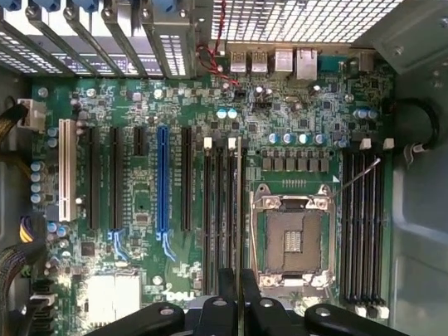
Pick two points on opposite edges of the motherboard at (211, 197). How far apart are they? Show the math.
Actual size ≈ 31.8 cm
Endpoints: (35, 211), (391, 184)
Size in pixels = √((391 − 35)² + (211 − 184)²) = 357 px
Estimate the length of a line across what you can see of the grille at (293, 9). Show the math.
Actual size ≈ 10.0 cm
Endpoints: (226, 9), (392, 9)
Size in pixels = 392 − 226 = 166 px
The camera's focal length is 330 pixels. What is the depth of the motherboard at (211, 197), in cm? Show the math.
Distance = focal length × actual size / size in pixels = 330 × 31.8 / 357 = 29.4 cm
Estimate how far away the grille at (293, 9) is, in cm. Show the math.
Distance = focal length × actual size / size in pixels = 330 × 10.0 / 166 = 19.9 cm
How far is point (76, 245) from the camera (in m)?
0.29
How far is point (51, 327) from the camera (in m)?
0.28
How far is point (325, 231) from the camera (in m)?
0.29
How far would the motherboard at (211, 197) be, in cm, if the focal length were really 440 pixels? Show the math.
Distance = focal length × actual size / size in pixels = 440 × 31.8 / 357 = 39.2 cm
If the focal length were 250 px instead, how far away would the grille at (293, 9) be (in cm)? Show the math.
Distance = focal length × actual size / size in pixels = 250 × 10.0 / 166 = 15.1 cm
